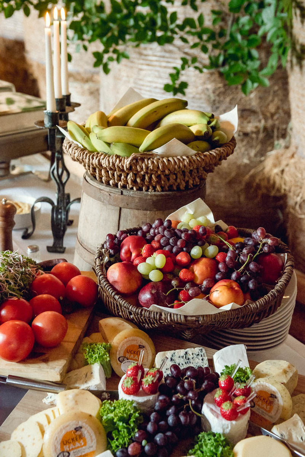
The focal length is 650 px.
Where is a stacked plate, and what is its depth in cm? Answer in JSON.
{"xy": [261, 329], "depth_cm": 139.6}
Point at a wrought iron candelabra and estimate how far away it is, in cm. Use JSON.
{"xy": [56, 175], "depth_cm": 187.3}
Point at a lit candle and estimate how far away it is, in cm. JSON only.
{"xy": [48, 68], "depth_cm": 173.1}
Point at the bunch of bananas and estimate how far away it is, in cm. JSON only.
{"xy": [148, 128], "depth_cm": 169.5}
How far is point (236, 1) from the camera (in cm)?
204.4
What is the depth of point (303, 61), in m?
2.009
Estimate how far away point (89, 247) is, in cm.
162.1
